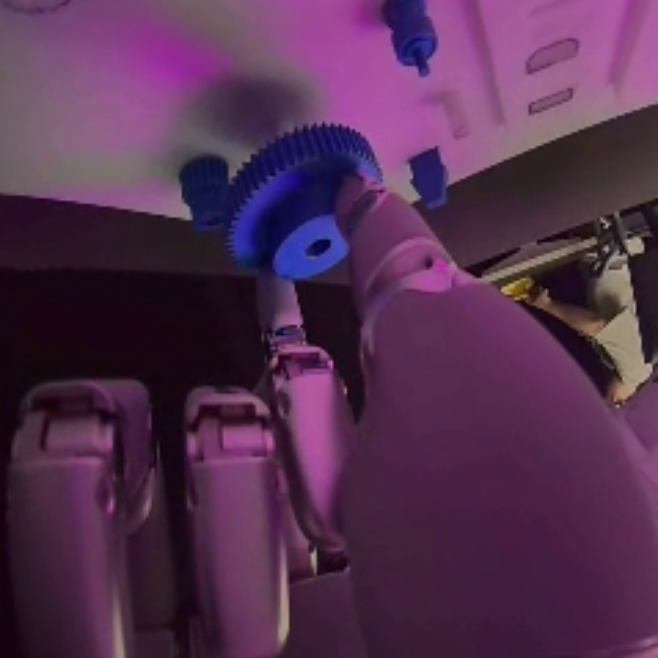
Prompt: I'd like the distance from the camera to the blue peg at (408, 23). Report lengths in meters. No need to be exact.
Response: 0.09 m

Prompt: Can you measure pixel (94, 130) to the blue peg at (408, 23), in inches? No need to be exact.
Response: 4 in

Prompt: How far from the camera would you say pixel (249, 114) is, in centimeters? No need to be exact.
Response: 13 cm

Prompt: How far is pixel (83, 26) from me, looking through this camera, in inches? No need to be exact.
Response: 3 in

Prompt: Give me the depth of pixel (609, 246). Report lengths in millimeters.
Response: 1100 mm

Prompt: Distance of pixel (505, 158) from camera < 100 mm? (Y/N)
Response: N

